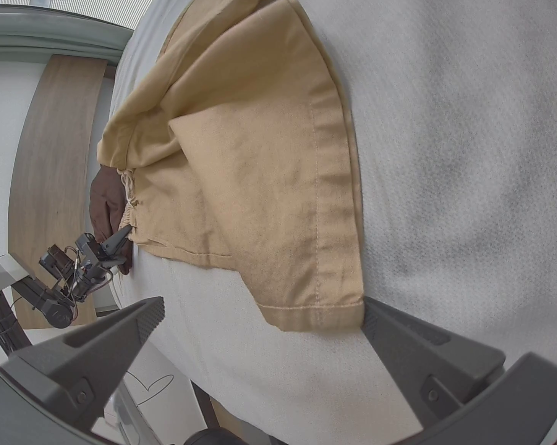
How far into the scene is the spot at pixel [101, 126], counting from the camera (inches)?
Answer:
29.0 inches.
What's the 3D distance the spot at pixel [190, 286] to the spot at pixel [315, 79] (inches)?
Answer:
9.3 inches.
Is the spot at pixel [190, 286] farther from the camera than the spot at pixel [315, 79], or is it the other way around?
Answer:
The spot at pixel [190, 286].
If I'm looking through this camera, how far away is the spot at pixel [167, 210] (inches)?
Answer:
9.5 inches.
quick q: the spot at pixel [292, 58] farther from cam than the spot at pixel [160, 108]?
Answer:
No.
